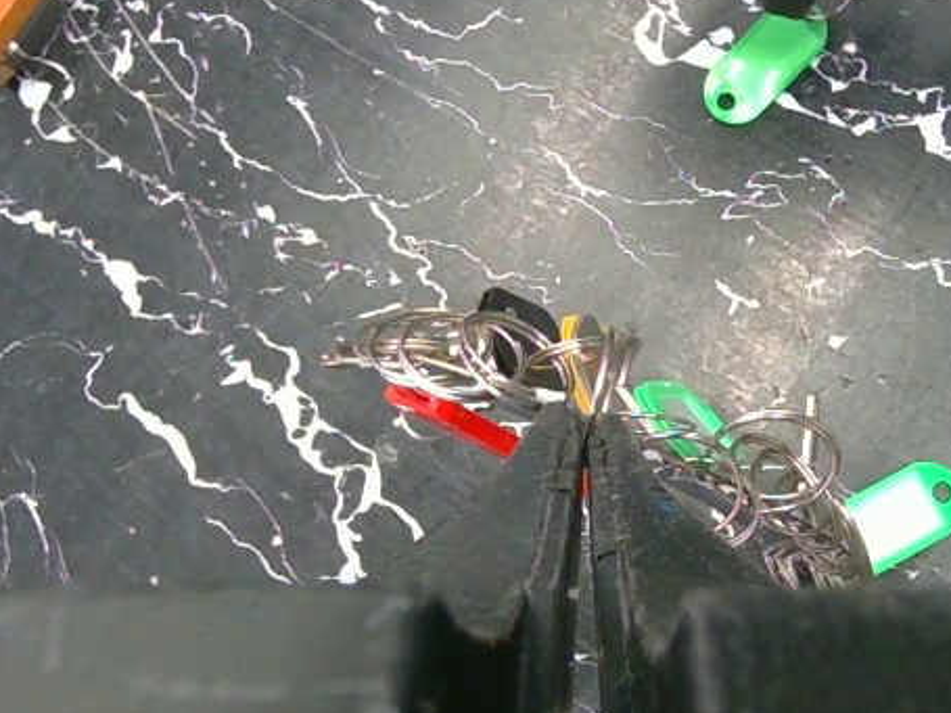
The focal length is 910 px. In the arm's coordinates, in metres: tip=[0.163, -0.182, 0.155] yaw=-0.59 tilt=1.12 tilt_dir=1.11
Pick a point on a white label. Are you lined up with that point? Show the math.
White label: pixel (906, 515)
Where the gripper would land if it went straight down: (709, 467)
Gap right in the picture ≈ 0.057 m
Gap up in the picture ≈ -0.016 m
Picture right, in the arm's axes = (cos(yaw), sin(yaw)) = (cos(-0.59), sin(-0.59)) = (0.831, -0.556)
Picture up, in the arm's axes = (-sin(yaw), cos(yaw)) = (0.556, 0.831)
Move = gap right · picture right + gap up · picture up = 0.057 · (0.831, -0.556) + (-0.016) · (0.556, 0.831) = (0.038, -0.045) m
New position = tip + move = (0.163, -0.182) + (0.038, -0.045) = (0.201, -0.227) m
Distance to move = √(0.038² + (-0.045)²) = 0.059 m
Lined up (within 0.02 m)? 0.059 ≥ 0.02, so no
